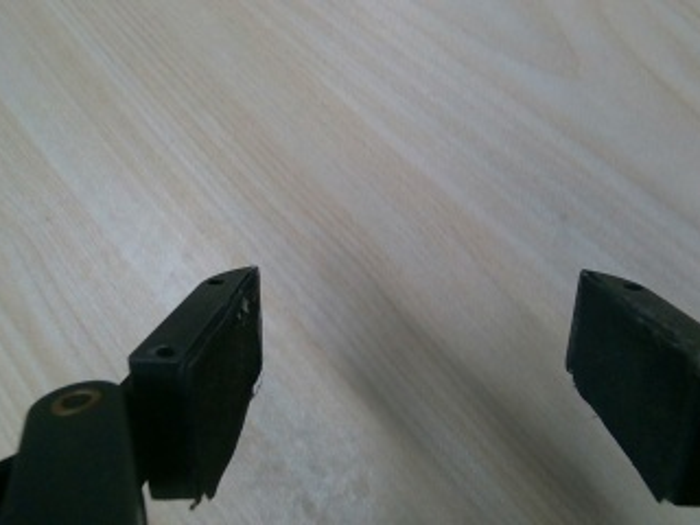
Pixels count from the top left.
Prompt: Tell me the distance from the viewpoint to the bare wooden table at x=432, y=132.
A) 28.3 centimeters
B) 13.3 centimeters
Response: B

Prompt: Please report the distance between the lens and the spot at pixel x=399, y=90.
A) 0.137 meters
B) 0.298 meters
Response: A

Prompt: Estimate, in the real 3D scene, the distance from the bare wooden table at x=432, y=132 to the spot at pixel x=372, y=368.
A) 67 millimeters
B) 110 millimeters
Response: A

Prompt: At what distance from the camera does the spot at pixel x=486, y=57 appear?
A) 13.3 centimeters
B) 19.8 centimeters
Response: A

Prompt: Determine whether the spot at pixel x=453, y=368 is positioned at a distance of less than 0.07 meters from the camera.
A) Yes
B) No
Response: B

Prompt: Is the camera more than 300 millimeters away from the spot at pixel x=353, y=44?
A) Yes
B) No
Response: B

